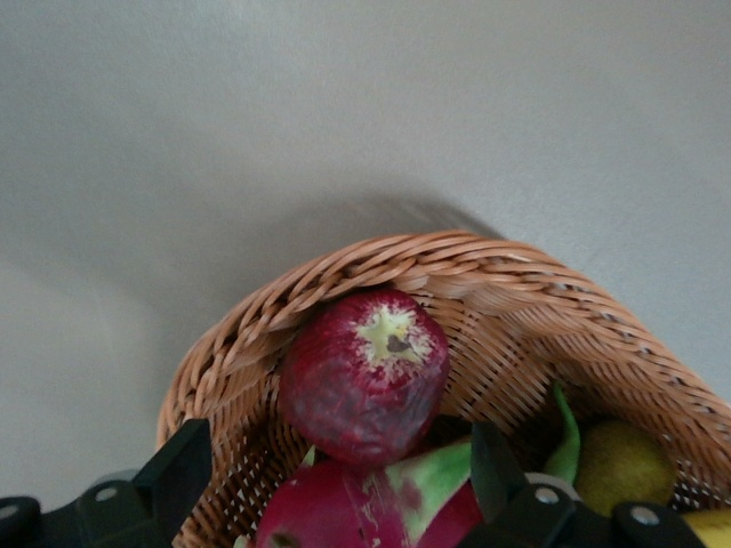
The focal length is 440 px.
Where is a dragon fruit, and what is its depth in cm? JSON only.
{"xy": [343, 514], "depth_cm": 18.1}
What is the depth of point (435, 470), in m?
0.185
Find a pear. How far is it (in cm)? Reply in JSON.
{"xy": [623, 464], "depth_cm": 21.5}
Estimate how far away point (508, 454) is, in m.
0.125
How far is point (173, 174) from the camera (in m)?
0.224
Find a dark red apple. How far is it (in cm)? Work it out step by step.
Pixel: (363, 377)
Edges: (309, 441), (427, 313)
Apparent size = sqrt((427 - 309)**2 + (441 - 313)**2) = 174 px
True size ~ 6.9 cm
Depth = focal length * true size / apparent size = 440 * 6.9 / 174 = 17.4 cm
